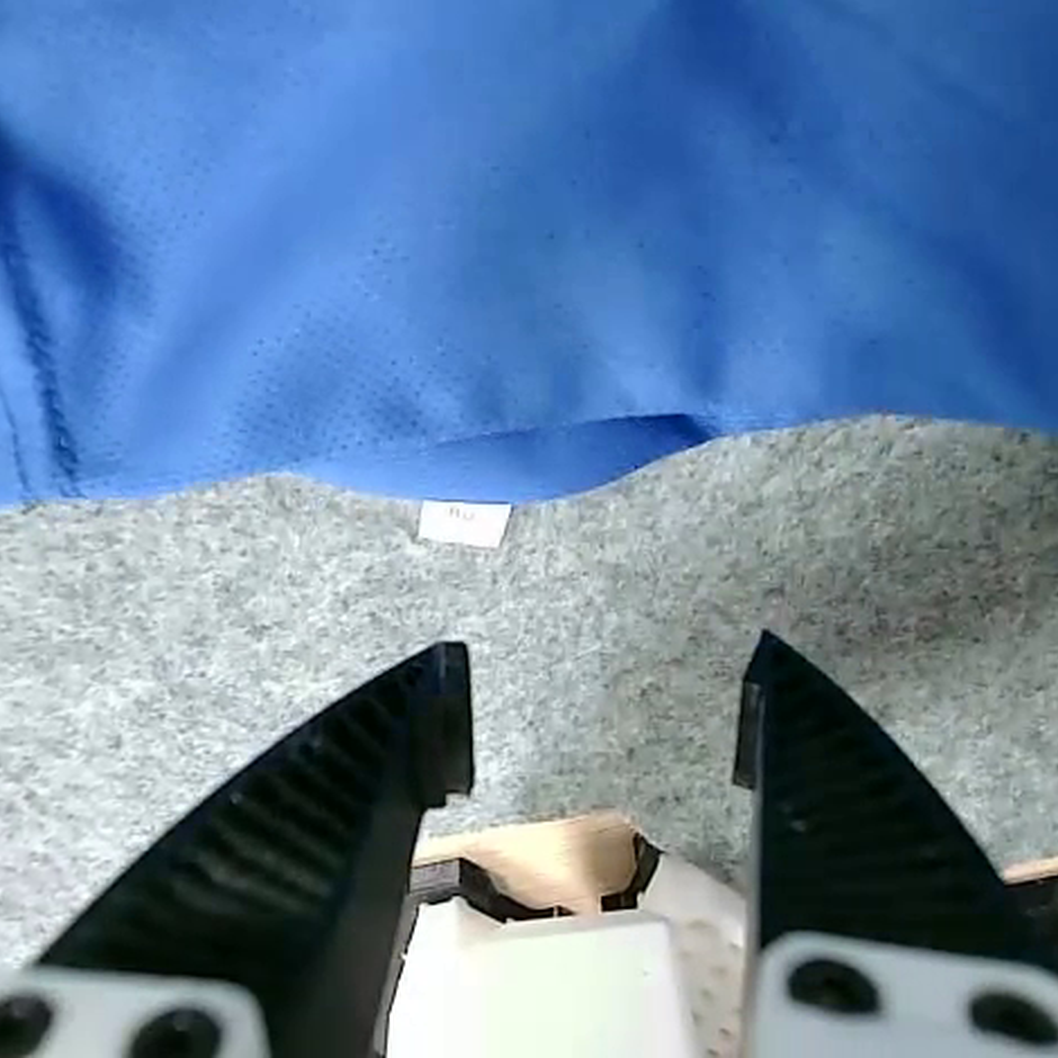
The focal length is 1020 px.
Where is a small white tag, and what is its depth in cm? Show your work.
Position in the image: (467, 523)
Edges: (419, 522), (504, 527)
Apparent size = √((504 - 419)² + (527 - 522)²) = 85 px
True size ≈ 1.4 cm
Depth = focal length · true size / apparent size = 1020 · 1.4 / 85 = 16.8 cm
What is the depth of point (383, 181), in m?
0.131
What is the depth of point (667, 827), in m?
0.207
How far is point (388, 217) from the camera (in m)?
0.134
